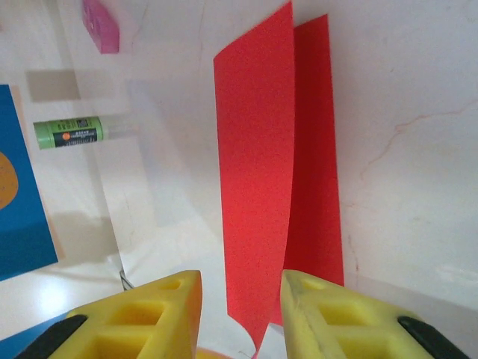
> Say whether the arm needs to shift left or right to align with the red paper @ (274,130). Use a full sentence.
To center on the red paper @ (274,130), the arm must translate right.
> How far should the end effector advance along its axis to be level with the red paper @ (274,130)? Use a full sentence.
Measured along the approach axis, the fingertips are short of the red paper @ (274,130) by 10.2 cm.
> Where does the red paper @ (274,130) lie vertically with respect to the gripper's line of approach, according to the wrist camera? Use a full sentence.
In the wrist camera image, the vertical offset of the red paper @ (274,130) from the gripper's pointing line is 1.9 cm up.
